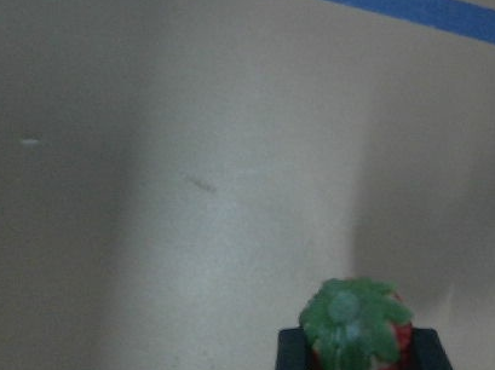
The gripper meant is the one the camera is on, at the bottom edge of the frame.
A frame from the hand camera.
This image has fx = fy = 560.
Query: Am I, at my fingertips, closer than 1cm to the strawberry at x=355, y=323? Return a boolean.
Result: False
